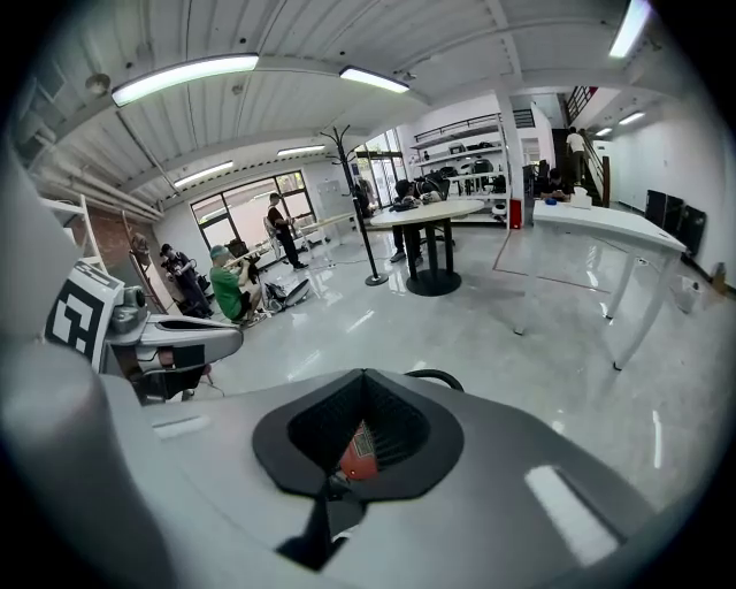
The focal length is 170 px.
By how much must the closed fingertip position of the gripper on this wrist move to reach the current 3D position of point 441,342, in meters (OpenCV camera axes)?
(0.475, 0.264, 0.931)

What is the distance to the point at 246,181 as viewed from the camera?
3.786 meters

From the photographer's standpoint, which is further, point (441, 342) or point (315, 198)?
point (315, 198)

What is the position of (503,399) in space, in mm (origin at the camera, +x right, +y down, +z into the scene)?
(635, 503, 614)

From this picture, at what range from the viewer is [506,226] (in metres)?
2.528

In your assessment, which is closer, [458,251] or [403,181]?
[403,181]

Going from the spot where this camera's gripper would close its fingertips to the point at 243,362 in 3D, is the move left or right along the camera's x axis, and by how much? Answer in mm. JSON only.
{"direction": "left", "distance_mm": 1143}

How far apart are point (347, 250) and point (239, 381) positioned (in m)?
2.991

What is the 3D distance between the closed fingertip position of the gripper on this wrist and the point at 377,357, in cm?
104.7

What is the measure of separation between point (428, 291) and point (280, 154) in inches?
155.48

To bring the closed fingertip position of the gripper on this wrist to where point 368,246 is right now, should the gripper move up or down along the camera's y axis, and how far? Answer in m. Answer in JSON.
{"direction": "up", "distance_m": 0.545}

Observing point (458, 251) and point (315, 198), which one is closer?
point (458, 251)

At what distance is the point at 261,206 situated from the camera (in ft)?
14.391

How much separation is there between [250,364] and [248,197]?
5.005 m

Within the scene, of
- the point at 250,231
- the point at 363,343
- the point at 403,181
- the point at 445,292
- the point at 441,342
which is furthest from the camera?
the point at 250,231

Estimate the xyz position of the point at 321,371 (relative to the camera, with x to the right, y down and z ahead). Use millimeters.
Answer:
(-315, 534, 1100)

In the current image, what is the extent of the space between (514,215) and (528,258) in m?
1.306

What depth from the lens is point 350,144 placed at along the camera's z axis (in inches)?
158.31

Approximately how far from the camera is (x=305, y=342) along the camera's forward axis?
139.7 cm

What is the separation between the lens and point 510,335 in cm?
88.7

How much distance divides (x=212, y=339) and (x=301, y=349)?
1334mm

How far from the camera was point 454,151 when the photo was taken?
238.8 centimetres

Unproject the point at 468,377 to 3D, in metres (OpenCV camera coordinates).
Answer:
(0.526, 0.446, 0.778)

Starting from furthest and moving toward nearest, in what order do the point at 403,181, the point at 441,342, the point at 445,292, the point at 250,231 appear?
the point at 250,231
the point at 403,181
the point at 445,292
the point at 441,342

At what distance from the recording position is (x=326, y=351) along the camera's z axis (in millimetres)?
1249

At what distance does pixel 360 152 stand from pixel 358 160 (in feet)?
0.889

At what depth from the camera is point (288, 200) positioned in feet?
15.784
